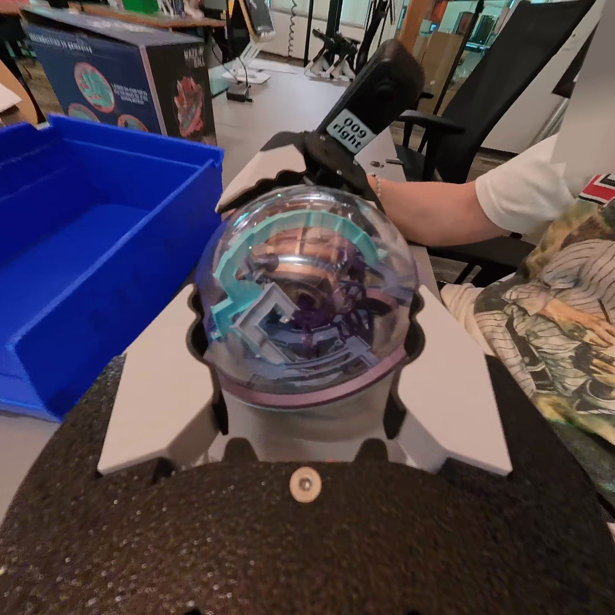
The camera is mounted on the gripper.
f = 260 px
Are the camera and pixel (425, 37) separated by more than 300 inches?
no
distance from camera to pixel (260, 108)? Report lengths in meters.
0.809 meters
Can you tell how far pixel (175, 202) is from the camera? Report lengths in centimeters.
23.0 centimeters
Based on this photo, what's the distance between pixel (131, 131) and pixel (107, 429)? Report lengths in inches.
14.7 inches
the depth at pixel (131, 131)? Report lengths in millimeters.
305 millimeters
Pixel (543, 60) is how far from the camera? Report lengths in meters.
0.782 meters
